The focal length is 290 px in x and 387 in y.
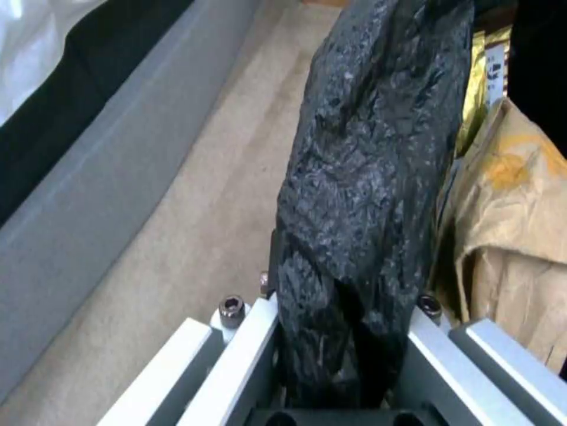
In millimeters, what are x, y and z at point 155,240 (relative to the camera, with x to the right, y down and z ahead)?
(-269, 38, 599)

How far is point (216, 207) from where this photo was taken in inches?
24.41

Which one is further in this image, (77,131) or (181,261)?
(181,261)

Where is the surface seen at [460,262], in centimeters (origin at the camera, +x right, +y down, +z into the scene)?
(7.7, 1.5, 12.4)

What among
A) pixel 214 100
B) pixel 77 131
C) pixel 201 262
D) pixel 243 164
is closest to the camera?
pixel 77 131

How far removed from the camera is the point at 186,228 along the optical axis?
0.604 metres

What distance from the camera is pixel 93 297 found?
55.4 centimetres

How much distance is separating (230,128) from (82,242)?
370 mm

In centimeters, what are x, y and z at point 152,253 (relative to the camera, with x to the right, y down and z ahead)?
(-26.7, 5.7, 58.5)

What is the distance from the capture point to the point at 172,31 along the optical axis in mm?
600

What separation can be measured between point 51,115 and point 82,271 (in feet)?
0.699

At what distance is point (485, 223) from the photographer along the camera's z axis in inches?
4.77

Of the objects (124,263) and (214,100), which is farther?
(214,100)

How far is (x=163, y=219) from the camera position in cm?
62.0

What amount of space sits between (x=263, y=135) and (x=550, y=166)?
0.619 metres

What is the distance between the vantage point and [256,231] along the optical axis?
587mm

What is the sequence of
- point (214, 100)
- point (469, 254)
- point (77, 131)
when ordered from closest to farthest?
point (469, 254)
point (77, 131)
point (214, 100)

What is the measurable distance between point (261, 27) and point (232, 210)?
0.531 m

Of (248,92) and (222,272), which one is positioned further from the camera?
(248,92)

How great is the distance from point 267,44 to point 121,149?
519 millimetres

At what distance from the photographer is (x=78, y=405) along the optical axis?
18.56 inches

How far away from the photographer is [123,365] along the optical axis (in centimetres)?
49.4

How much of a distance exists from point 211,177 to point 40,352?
0.392m
